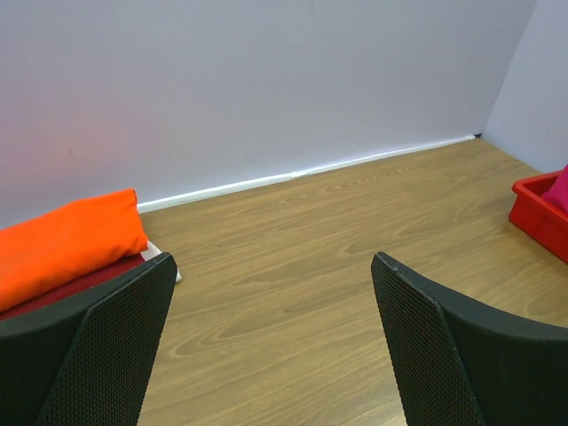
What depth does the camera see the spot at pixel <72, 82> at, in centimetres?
52.2 cm

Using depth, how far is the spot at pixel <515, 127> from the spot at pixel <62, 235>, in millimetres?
1008 mm

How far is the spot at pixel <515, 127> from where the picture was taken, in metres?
0.873 m

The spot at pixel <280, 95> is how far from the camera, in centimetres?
66.4 cm

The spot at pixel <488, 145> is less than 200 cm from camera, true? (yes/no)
yes

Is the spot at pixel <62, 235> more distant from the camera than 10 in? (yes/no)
yes

